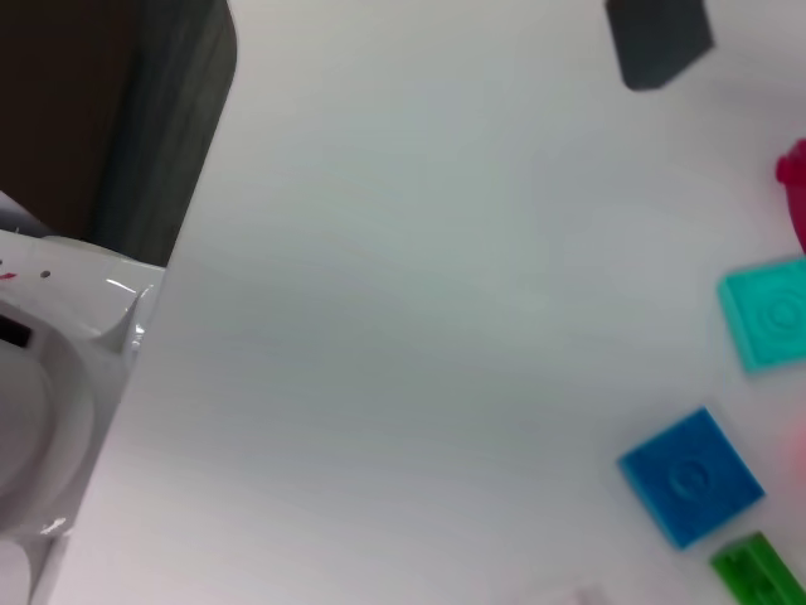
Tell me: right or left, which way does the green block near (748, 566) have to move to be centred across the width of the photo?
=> left
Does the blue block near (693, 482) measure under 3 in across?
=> yes
